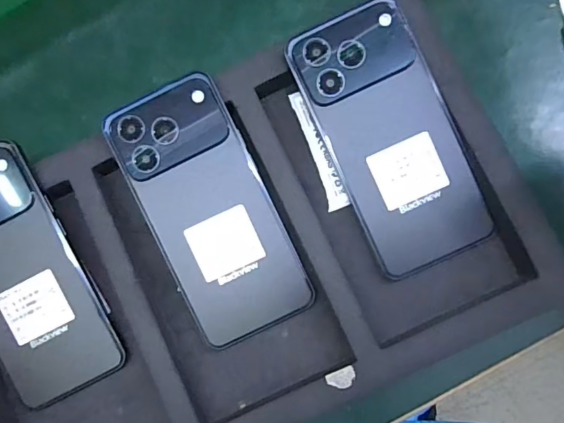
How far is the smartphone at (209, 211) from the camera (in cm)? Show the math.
Opposite edges: (152, 93), (267, 327)
Actual size across the view ~ 16.3 cm
Size in the image = sqrt((267 - 152)**2 + (327 - 93)**2) = 261 px
Focal length ~ 450 px
Distance from the camera = focal length * actual size / size in the image = 450 * 16.3 / 261 = 28.1 cm
